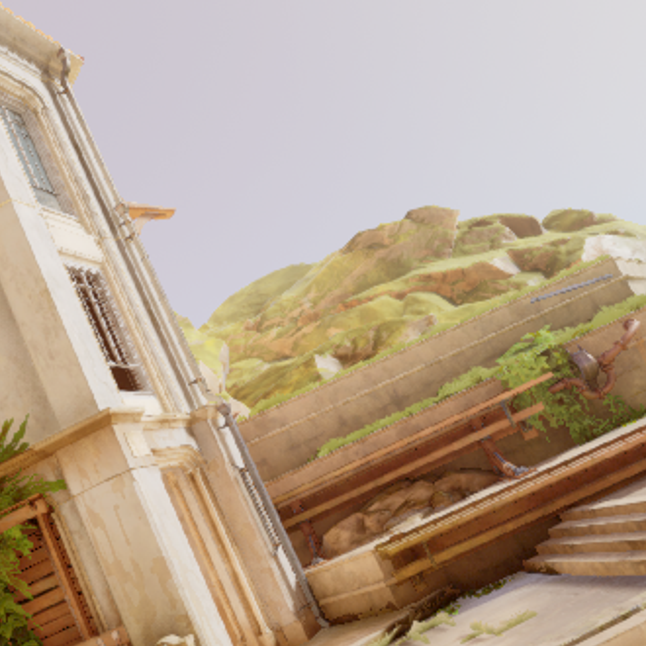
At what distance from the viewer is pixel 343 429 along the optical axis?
1427 cm

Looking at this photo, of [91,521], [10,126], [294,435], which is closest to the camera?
[91,521]

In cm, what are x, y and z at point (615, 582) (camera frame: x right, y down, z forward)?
(339, 308, 748)

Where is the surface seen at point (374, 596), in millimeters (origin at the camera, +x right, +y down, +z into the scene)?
(874, 4532, 9958)

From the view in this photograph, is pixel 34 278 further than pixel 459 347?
No

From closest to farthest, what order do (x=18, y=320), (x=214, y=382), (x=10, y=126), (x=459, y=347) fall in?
(x=18, y=320)
(x=10, y=126)
(x=459, y=347)
(x=214, y=382)

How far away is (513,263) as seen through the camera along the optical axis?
25.0 metres

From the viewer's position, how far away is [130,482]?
845 cm

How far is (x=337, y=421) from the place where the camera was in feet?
47.0

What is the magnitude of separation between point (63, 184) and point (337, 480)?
8092mm

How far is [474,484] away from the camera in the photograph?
1255cm

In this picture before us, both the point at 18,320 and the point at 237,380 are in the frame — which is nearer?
the point at 18,320

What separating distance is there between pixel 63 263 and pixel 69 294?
31.0 inches

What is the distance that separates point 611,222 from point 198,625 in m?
26.1

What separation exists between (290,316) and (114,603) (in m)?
19.8

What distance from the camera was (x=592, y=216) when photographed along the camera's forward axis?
95.7 ft

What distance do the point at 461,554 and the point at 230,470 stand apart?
4.15 metres

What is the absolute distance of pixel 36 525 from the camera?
8519 mm

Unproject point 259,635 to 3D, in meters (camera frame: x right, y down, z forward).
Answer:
(-1.06, 5.39, 10.00)

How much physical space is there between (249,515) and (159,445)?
7.02ft

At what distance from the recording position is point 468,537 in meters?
9.95

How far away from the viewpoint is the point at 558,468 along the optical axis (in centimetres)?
1037

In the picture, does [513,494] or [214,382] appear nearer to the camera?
[513,494]
